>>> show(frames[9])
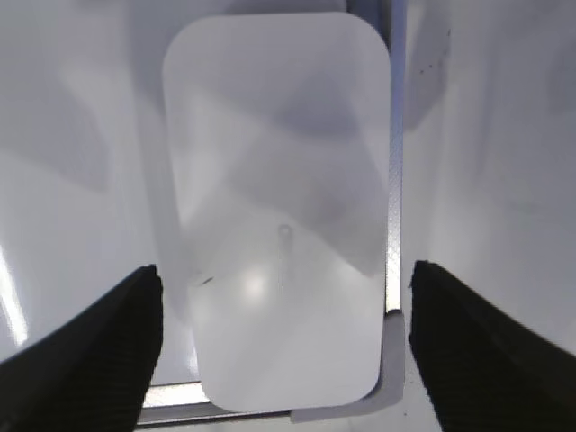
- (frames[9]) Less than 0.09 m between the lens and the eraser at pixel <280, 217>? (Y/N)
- N
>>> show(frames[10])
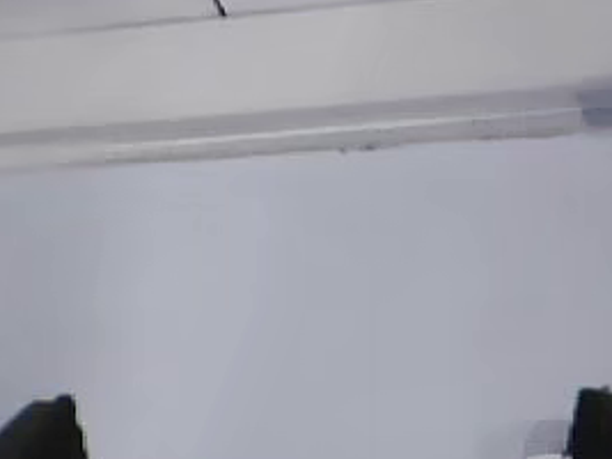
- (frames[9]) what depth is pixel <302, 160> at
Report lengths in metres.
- ~0.132 m
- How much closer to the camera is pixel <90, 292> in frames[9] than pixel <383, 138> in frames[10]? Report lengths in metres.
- 0.382 m
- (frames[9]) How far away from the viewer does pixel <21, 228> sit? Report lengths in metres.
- ~0.167 m
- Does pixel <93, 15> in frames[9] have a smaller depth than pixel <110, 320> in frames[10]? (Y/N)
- Y
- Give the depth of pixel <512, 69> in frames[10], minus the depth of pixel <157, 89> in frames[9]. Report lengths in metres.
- 0.408 m
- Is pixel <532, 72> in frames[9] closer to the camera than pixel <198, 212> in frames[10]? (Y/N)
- Y
